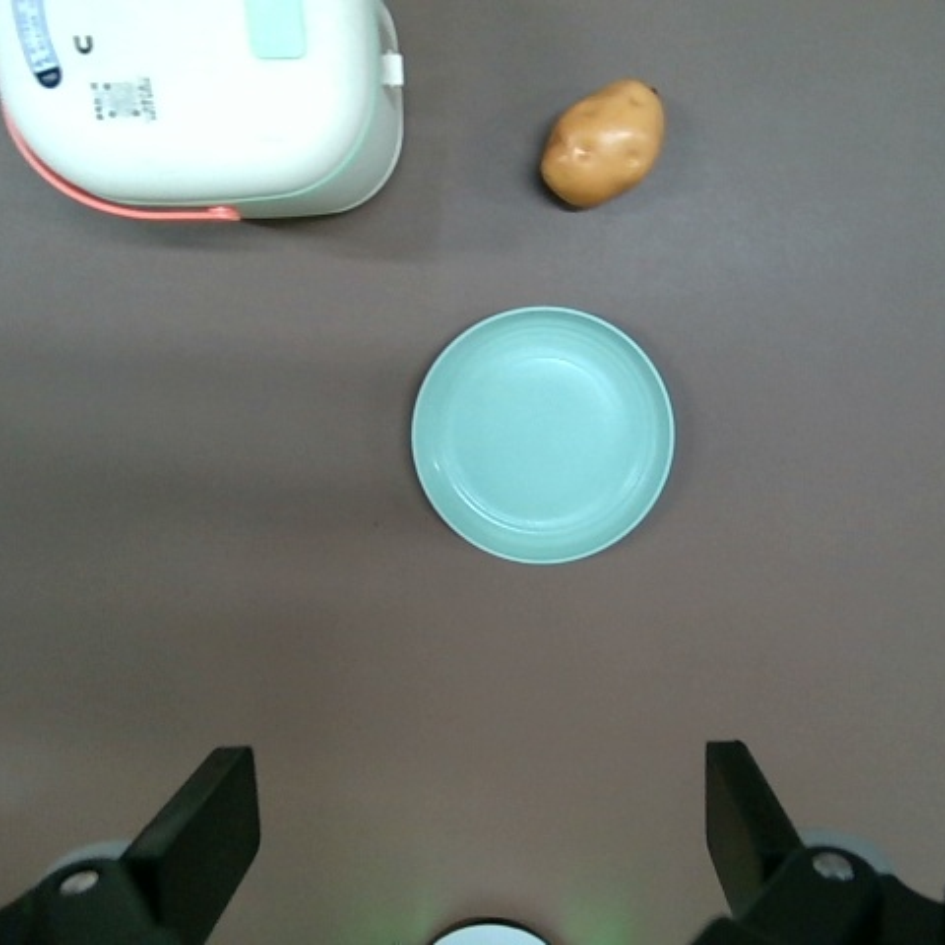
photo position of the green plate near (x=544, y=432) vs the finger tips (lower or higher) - Higher.
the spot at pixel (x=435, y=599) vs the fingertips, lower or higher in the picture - Higher.
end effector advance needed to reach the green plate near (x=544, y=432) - 0.44 metres.
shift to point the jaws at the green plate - Right 0.01 metres and up 0.03 metres.
